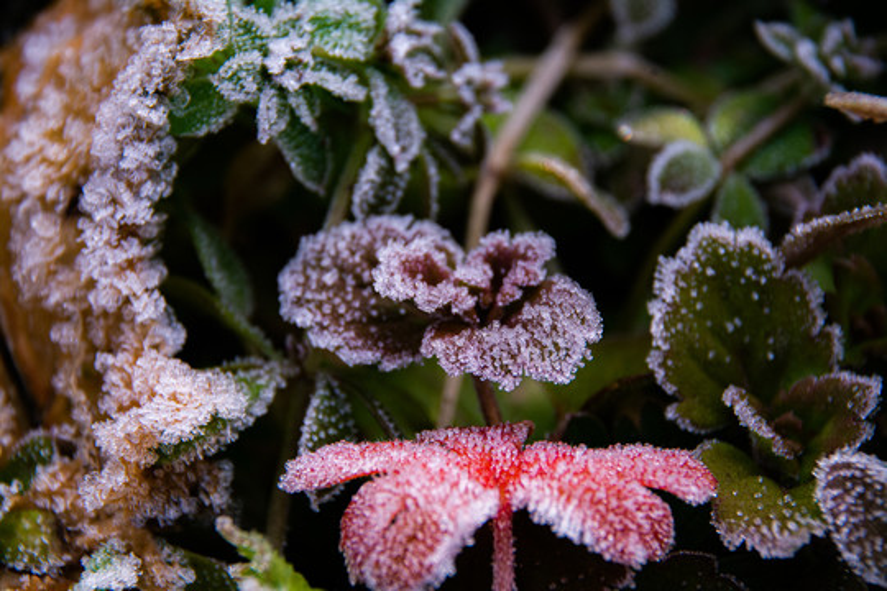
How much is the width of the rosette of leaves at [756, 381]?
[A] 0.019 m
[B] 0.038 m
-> [A] 0.019 m
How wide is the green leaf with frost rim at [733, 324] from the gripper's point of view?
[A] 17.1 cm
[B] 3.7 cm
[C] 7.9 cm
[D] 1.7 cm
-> [D] 1.7 cm
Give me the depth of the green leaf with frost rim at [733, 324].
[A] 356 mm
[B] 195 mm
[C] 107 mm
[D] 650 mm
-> [C] 107 mm
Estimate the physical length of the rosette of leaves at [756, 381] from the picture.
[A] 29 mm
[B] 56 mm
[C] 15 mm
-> [A] 29 mm
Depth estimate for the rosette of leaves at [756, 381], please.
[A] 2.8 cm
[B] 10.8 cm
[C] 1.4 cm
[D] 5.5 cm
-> [B] 10.8 cm
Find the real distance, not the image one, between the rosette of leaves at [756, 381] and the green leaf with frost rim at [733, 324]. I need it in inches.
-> 0.2 in.
